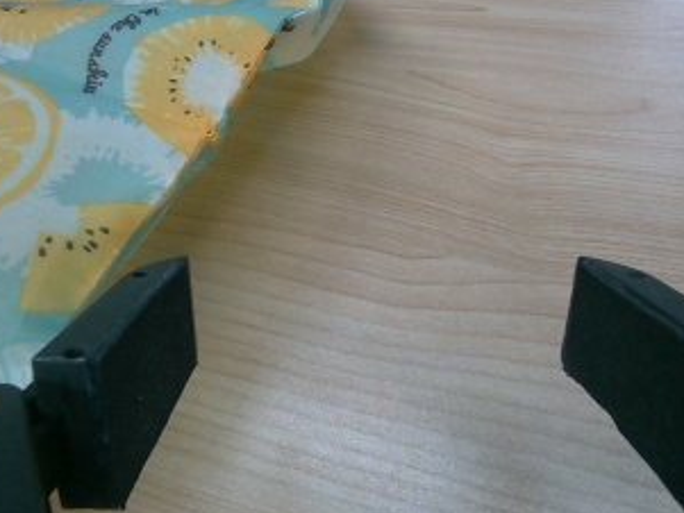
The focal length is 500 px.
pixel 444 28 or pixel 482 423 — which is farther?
pixel 444 28

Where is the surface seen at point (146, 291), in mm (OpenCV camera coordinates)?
(-32, 6, 81)

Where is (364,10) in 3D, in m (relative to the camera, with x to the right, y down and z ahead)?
(0.012, -0.129, 0.256)

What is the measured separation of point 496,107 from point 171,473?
7.02 inches

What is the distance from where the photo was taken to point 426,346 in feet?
0.486

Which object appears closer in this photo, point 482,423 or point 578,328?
point 578,328

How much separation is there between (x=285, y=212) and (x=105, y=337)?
117 millimetres

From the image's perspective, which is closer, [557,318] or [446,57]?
[557,318]

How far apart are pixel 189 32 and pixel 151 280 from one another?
127mm

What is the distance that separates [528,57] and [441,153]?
7.3cm

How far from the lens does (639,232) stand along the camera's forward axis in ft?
0.539

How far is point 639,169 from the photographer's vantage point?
0.589 ft

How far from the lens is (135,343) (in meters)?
0.074

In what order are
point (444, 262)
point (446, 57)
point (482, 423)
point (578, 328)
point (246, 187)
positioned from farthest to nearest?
point (446, 57) → point (246, 187) → point (444, 262) → point (482, 423) → point (578, 328)

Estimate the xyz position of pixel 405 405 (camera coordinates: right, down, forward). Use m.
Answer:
(0.018, 0.042, 0.138)

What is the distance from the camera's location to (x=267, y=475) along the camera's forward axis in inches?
5.15

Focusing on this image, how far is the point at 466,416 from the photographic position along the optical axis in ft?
0.445

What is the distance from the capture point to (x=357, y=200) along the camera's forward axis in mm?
182

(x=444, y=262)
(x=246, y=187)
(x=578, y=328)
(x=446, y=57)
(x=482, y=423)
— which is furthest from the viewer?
(x=446, y=57)

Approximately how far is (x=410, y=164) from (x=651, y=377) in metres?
0.129

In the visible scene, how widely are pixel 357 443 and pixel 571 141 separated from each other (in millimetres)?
139

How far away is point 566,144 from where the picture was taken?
0.190 metres

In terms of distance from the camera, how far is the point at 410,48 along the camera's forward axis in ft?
0.763
